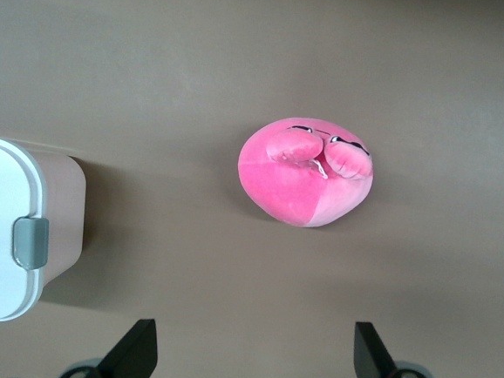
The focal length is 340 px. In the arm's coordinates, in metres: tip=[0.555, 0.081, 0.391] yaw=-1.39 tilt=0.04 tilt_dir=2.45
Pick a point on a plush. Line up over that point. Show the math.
Plush: pixel (305, 169)
Where the gripper would land: (280, 210)
Error right in the picture ≈ 0.033 m
Error up in the picture ≈ 0.070 m
Picture right, in the arm's axes = (cos(yaw), sin(yaw)) = (cos(-1.39), sin(-1.39)) = (0.180, -0.984)
Picture up, in the arm's axes = (-sin(yaw), cos(yaw)) = (0.984, 0.180)
Move = error right · picture right + error up · picture up = 0.033 · (0.180, -0.984) + 0.070 · (0.984, 0.180) = (0.075, -0.020) m
New position = tip + move = (0.555, 0.081) + (0.075, -0.020) = (0.630, 0.061) m
Distance to move = √(0.075² + (-0.020)²) = 0.078 m
Lined up before moving (within 0.02 m)? 0.078 ≥ 0.02, so no
